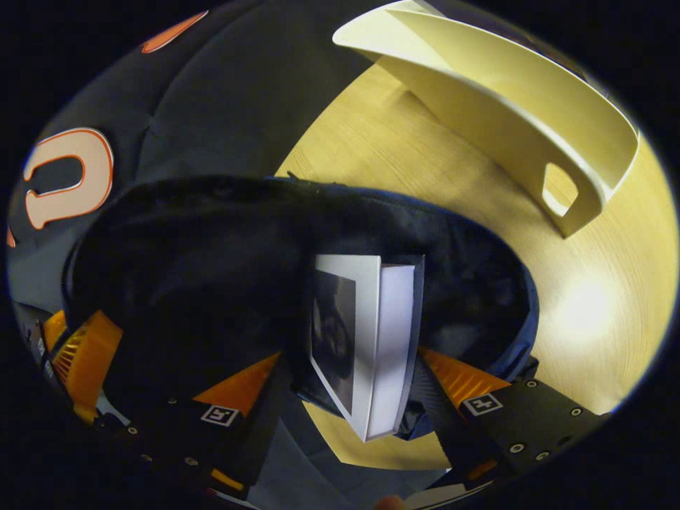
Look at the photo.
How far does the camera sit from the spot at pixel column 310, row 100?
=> 343 mm
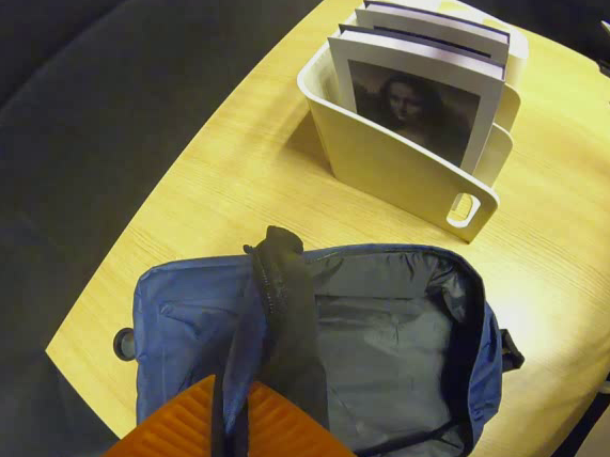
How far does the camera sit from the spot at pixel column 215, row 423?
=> 96 mm
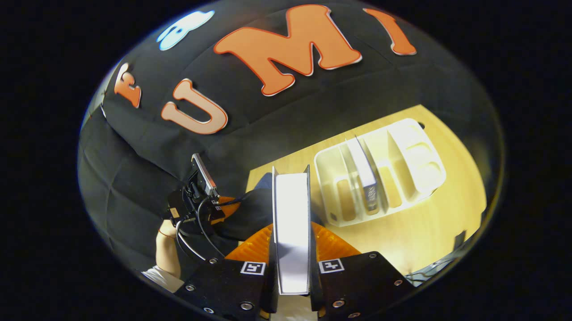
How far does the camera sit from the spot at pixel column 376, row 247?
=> 329 mm
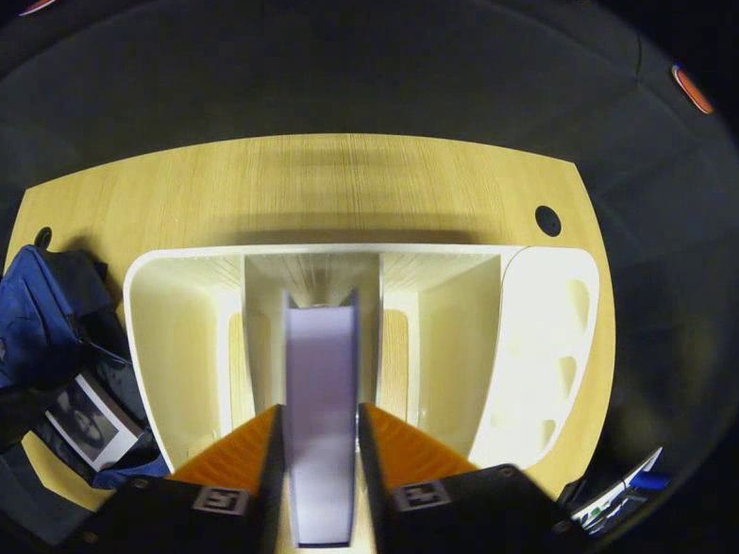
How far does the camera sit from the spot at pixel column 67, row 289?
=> 216 mm
